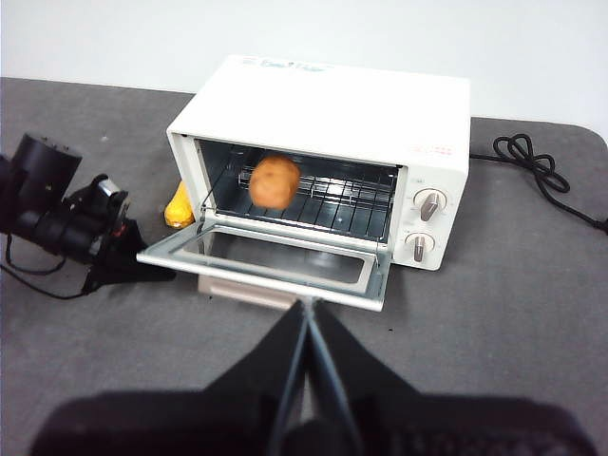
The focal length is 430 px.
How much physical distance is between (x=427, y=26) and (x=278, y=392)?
81.9 cm

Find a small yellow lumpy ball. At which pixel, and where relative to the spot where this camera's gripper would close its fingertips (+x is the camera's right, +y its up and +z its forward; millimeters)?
(180, 205), offset (-202, 58, 525)

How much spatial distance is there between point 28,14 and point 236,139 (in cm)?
73.9

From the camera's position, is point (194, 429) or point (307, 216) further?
point (307, 216)

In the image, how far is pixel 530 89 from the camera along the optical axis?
823 millimetres

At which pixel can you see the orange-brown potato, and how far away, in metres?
[275,181], 0.544 metres

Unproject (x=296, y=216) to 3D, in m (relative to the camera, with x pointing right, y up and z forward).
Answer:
(-0.022, 0.016, 0.646)

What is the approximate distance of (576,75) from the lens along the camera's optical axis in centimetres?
78.6

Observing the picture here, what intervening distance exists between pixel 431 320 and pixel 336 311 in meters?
0.12

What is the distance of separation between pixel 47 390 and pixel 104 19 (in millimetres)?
735

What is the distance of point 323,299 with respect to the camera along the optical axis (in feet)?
1.89

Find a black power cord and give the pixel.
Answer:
(532, 161)

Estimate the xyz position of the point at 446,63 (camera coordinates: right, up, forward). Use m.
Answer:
(0.254, 0.309, 0.813)

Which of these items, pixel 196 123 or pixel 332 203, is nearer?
pixel 196 123

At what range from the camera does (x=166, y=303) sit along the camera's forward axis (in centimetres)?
58.5

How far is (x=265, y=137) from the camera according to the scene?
504mm

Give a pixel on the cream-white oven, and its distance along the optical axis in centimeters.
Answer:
(332, 95), 56.6 centimeters

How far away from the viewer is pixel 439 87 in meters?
0.57

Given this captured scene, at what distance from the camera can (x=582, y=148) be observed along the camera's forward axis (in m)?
0.81

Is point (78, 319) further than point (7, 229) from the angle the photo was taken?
Yes

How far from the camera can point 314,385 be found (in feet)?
0.35
